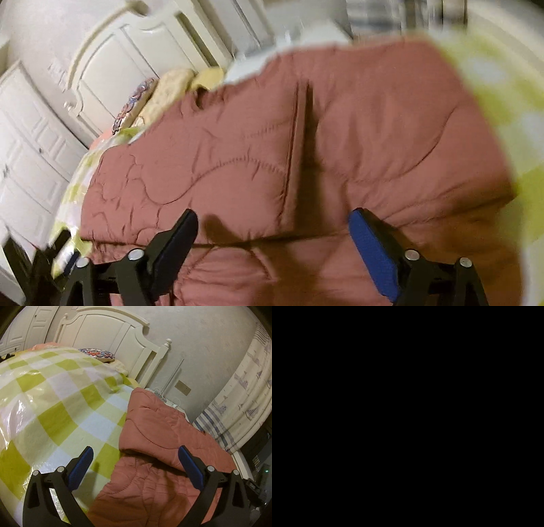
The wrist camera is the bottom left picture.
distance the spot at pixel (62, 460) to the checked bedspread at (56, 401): 0.09 m
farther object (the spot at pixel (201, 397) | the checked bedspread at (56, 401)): the spot at pixel (201, 397)
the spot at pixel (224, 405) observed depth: 0.69 m
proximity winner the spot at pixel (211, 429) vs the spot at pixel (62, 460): the spot at pixel (62, 460)
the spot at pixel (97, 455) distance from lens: 0.15 m
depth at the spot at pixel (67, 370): 0.18 m
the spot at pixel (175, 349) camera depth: 0.82 m
